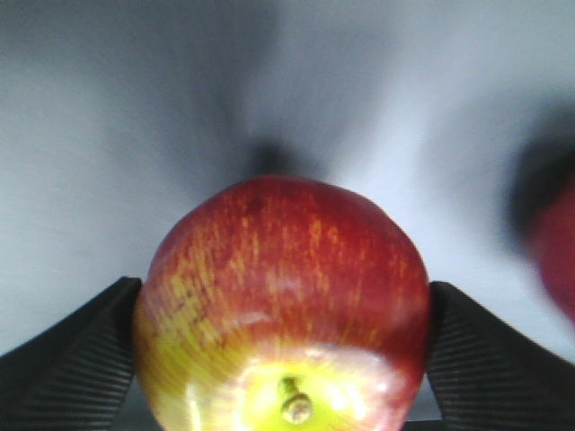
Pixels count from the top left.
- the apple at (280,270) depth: 94 mm
